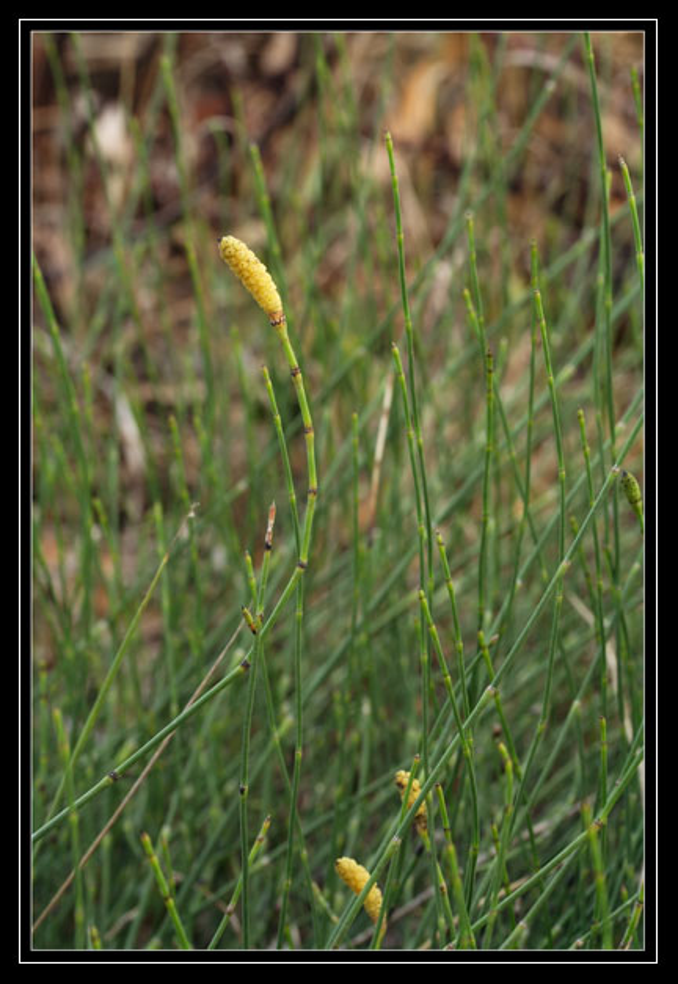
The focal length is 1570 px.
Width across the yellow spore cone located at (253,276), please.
0.2 inches.
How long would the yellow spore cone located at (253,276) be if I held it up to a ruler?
0.8 inches.
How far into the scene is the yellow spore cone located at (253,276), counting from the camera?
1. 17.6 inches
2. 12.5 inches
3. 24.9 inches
2.
